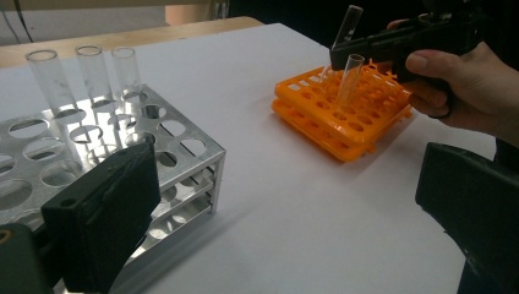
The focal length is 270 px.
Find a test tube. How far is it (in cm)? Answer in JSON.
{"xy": [42, 58], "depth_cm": 15.2}
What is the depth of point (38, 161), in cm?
14.8
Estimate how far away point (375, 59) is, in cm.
27.9
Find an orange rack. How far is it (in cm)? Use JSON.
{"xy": [347, 131], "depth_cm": 27.8}
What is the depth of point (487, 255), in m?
0.066
